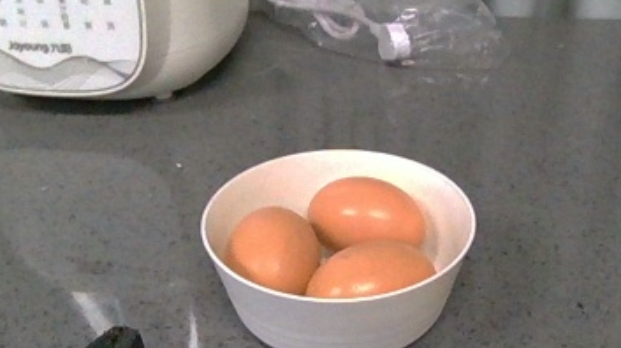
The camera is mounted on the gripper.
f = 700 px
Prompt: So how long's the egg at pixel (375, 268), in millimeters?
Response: Approximately 49 millimeters.

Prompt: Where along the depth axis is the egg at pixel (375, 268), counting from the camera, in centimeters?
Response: About 28.3 centimeters from the camera.

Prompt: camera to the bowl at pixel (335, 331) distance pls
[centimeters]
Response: About 27.5 centimeters from the camera.

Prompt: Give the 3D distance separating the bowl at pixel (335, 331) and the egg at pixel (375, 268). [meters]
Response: I get 0.030 meters.

